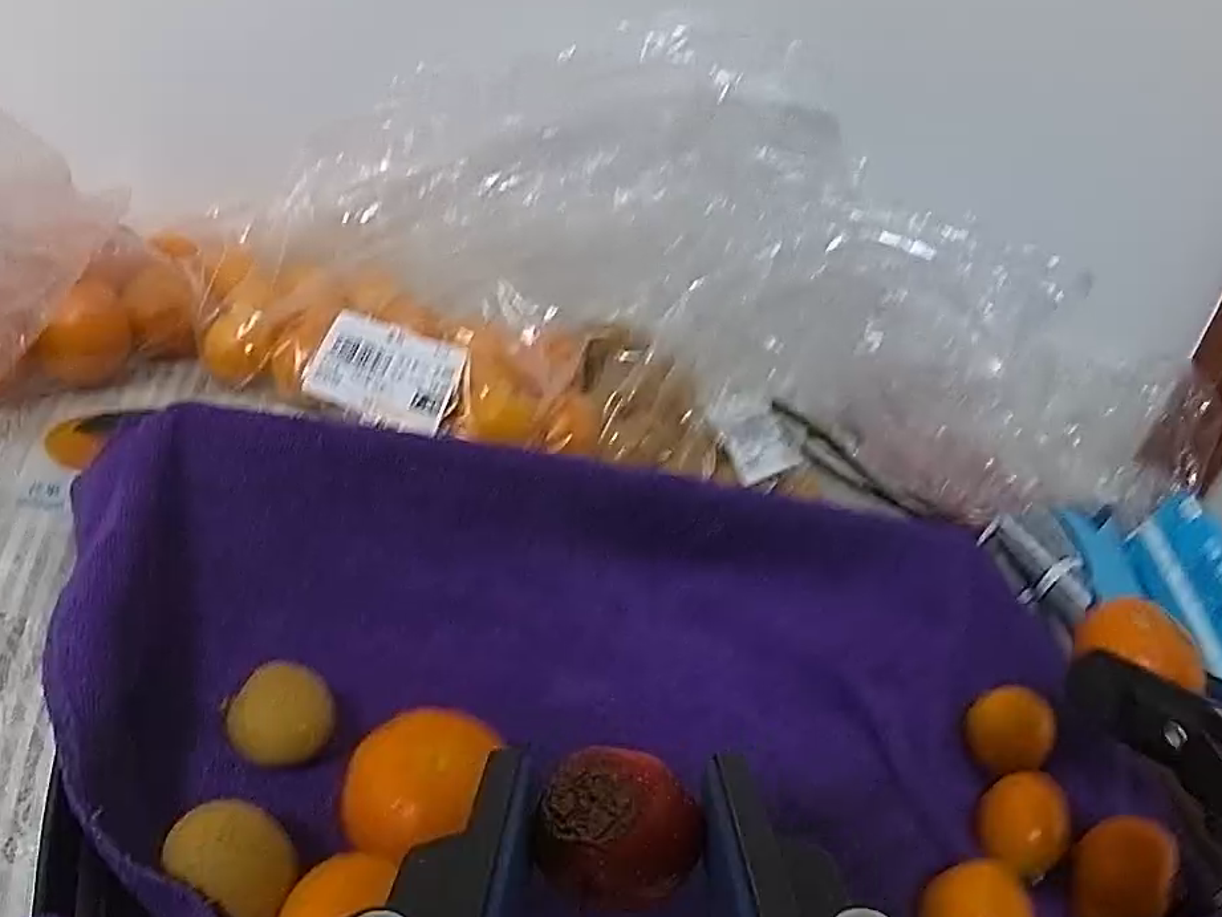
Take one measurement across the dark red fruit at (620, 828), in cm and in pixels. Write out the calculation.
Actual size ~ 2.3 cm
Endpoints: (607, 907), (633, 751)
Size in the image = sqrt((633 - 607)**2 + (907 - 751)**2) = 158 px
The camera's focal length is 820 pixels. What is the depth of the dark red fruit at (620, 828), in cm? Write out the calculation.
Depth = focal length * actual size / size in the image = 820 * 2.3 / 158 = 11.9 cm
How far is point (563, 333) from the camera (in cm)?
33.8
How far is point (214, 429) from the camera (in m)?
0.22
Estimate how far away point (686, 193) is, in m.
0.36
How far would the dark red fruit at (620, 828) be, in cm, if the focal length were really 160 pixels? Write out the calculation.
Depth = focal length * actual size / size in the image = 160 * 2.3 / 158 = 2.3 cm
